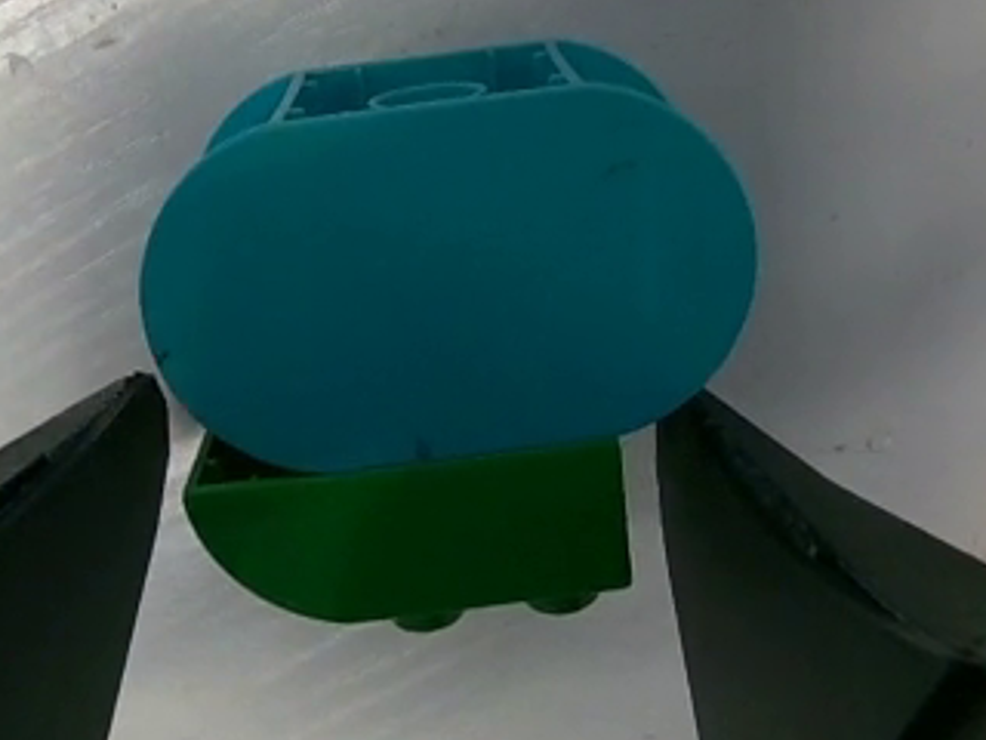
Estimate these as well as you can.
Measured sideways from the fingers, the position of the dark green brick at column 414, row 528 is 0.2 centimeters right.
The TCP must translate sideways to align with the teal oval lego at column 445, row 257, by 0.5 centimeters right.
